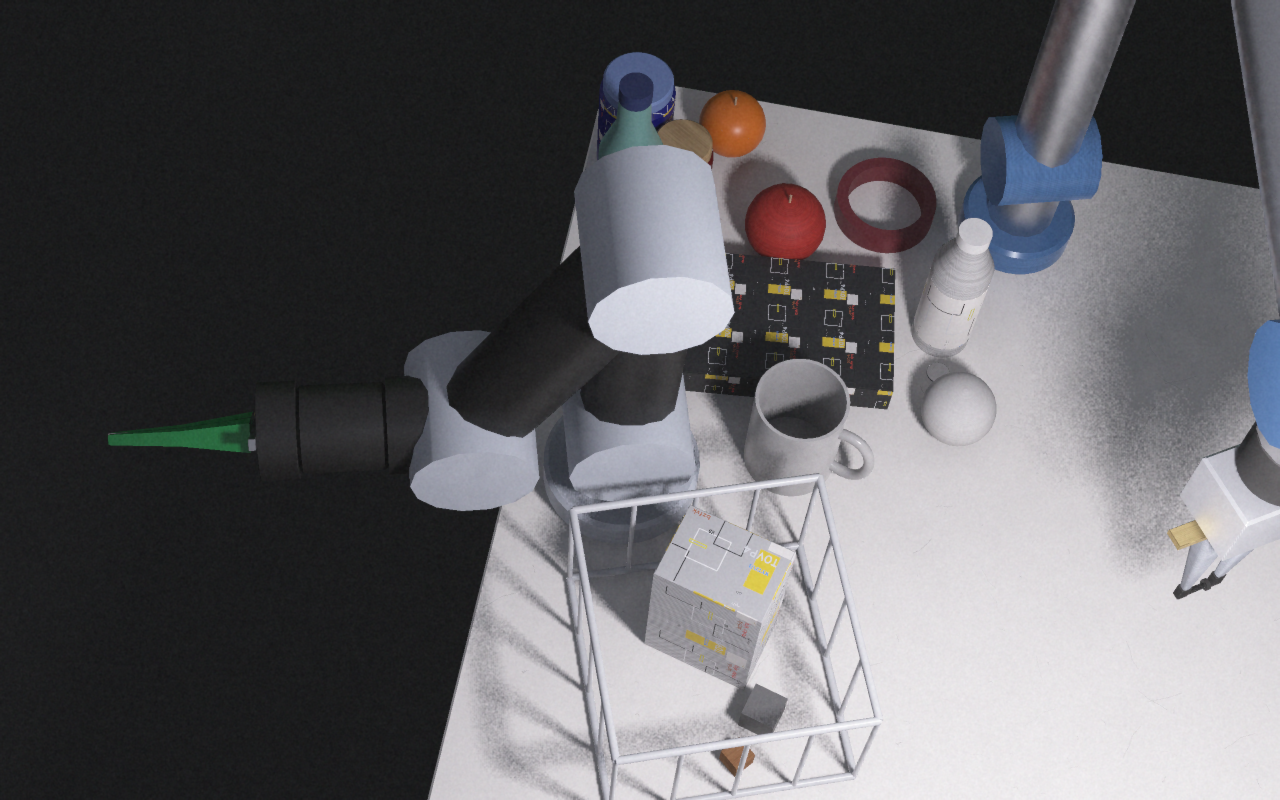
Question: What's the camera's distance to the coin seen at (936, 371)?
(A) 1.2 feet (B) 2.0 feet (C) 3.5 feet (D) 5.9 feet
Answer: (D) 5.9 feet

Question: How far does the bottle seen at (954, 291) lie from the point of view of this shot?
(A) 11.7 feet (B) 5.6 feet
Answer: (B) 5.6 feet

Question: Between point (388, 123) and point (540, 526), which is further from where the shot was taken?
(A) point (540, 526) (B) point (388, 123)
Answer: (B) point (388, 123)

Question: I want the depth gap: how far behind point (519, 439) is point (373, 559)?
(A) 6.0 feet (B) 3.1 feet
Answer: (B) 3.1 feet

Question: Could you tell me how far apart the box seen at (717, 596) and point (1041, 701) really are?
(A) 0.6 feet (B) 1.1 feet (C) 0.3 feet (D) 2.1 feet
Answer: (B) 1.1 feet

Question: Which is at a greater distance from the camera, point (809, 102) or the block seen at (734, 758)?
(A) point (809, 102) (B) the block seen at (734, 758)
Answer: (A) point (809, 102)

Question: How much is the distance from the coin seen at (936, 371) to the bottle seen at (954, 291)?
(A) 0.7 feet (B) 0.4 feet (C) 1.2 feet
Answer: (B) 0.4 feet

